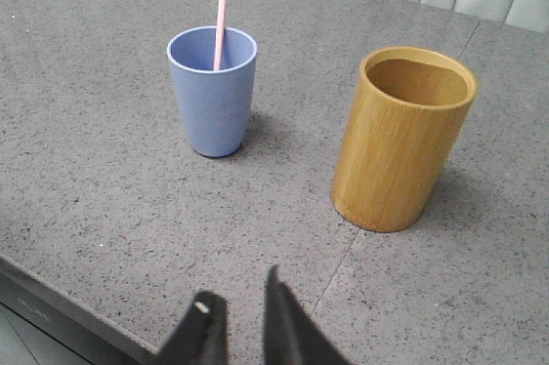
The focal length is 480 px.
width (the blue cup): 6.9 cm
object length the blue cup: 12.1 cm
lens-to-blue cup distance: 41.3 cm
